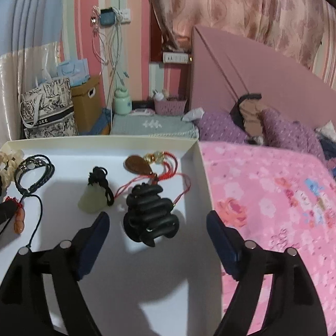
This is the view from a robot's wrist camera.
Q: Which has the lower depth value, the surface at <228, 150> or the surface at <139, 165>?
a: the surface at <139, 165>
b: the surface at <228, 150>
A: a
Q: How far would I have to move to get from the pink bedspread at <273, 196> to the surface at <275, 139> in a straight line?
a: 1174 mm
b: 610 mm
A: b
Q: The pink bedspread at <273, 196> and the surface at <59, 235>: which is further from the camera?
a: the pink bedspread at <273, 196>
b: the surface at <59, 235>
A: a
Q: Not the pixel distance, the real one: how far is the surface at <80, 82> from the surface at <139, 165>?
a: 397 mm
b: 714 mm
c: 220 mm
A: b
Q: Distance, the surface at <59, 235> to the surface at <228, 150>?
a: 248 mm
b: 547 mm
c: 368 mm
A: a
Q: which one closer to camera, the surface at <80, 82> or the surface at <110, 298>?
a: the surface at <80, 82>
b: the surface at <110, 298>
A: b
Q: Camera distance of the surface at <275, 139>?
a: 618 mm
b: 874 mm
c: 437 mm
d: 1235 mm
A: a
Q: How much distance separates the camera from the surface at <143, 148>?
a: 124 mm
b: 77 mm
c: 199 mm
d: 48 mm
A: c
